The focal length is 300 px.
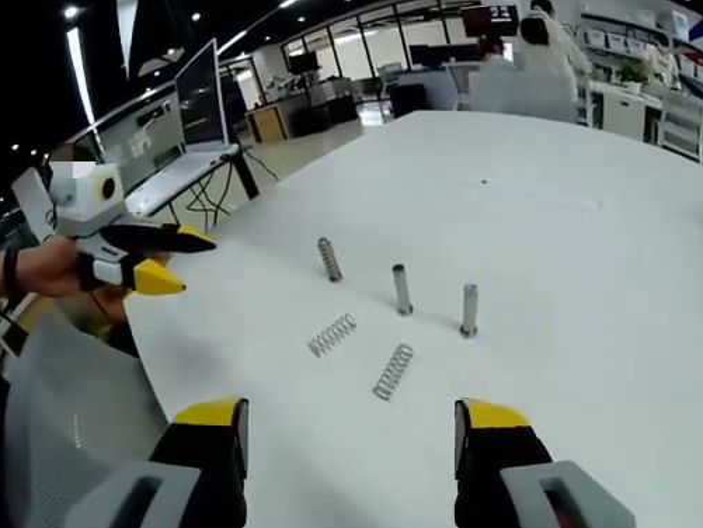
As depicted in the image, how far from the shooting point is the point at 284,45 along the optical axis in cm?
500.9

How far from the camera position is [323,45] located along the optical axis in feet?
16.009

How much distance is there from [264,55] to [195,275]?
254.01 inches

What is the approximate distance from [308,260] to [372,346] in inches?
7.17

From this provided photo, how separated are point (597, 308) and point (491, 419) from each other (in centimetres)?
26.4

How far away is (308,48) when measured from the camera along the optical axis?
4.976 metres

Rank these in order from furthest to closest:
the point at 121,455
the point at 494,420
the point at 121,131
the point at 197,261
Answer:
the point at 121,131 > the point at 197,261 > the point at 121,455 > the point at 494,420

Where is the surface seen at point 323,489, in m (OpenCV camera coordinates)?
(-0.021, 0.170, 0.178)

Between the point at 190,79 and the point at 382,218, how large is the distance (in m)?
0.579

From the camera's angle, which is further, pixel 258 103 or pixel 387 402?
pixel 258 103

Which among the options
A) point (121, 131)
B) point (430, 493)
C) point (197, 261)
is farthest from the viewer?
point (121, 131)

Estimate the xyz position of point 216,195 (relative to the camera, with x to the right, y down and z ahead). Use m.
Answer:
(-1.476, -0.761, 2.981)

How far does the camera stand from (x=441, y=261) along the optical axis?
34.9 centimetres

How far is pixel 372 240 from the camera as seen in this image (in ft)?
1.372

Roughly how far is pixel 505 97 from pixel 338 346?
115.0 centimetres

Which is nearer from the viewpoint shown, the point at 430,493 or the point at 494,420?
the point at 494,420

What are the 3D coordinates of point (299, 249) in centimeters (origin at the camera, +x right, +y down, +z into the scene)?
(-7.9, -2.3, 45.0)

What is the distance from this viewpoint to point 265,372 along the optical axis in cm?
28.1

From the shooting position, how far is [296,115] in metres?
4.564

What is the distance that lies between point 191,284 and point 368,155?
523 mm

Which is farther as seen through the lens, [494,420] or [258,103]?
[258,103]

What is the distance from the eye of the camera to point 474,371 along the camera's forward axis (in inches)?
8.98

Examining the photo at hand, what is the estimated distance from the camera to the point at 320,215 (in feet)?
1.711
